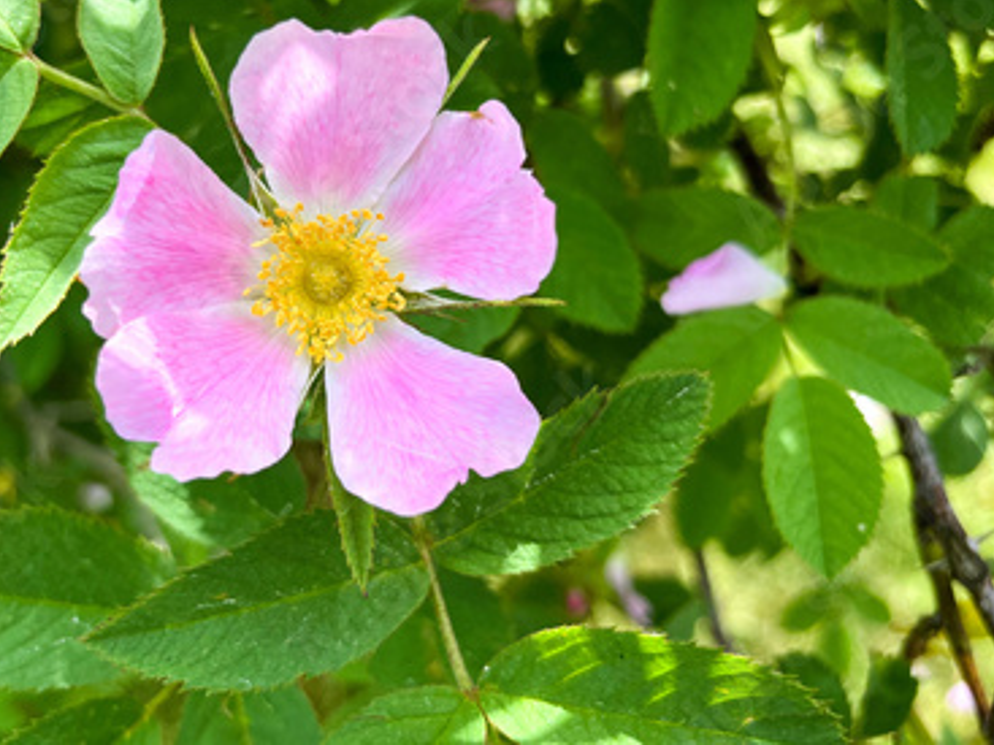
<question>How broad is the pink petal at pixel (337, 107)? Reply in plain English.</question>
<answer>It's about 2.1 cm across.</answer>
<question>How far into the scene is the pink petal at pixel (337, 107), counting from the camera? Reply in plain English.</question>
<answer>17.3 cm, roughly.</answer>
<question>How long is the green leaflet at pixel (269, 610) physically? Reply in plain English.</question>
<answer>It's about 3.2 cm long.</answer>
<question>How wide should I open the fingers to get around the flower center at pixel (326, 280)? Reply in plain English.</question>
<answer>I'd estimate 1.5 cm.</answer>
